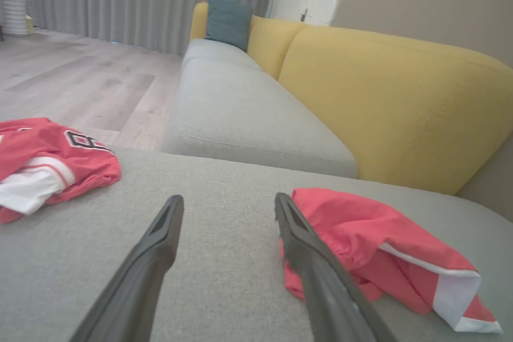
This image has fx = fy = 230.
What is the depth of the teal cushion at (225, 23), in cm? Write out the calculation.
Physical size ≈ 44.1 cm
Opposite edges: (207, 20), (249, 27)
Size in the image = √((249 - 207)² + (27 - 20)²) = 43 px
Distance from the camera = focal length × physical size / size in the image = 230 × 44.1 / 43 = 235.9 cm
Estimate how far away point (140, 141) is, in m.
1.15
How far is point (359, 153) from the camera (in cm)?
73.4
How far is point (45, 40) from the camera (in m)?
2.41
